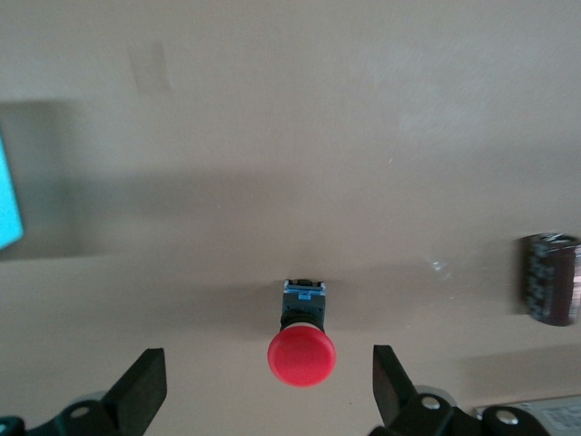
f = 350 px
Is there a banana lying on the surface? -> No, there is no banana in view.
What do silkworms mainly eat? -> Mulberry leaves
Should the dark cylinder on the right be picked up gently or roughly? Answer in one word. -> Gently
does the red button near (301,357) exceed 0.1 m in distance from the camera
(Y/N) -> Y
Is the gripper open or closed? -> The gripper is open, with its two fingers spread apart.
